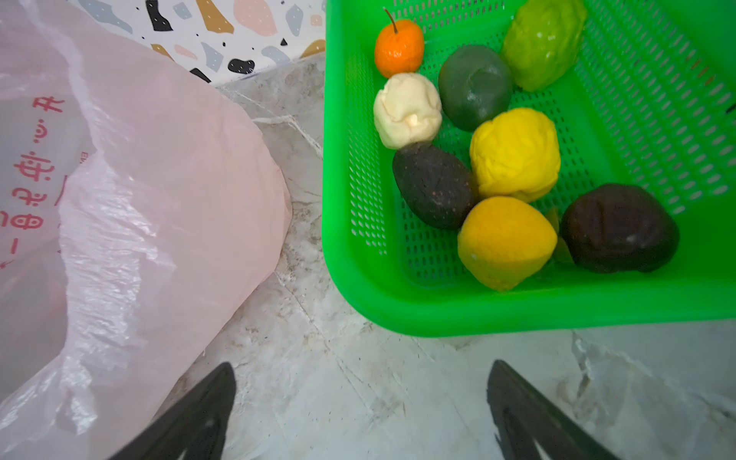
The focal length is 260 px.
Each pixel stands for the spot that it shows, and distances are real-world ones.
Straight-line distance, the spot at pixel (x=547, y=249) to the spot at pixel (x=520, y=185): 5.0 cm.
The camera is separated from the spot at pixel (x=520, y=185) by 19.4 cm.
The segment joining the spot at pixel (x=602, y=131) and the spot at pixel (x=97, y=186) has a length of 36.5 cm.
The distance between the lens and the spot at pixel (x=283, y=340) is 25.2 cm.
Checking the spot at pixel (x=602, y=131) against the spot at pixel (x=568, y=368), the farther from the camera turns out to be the spot at pixel (x=602, y=131).
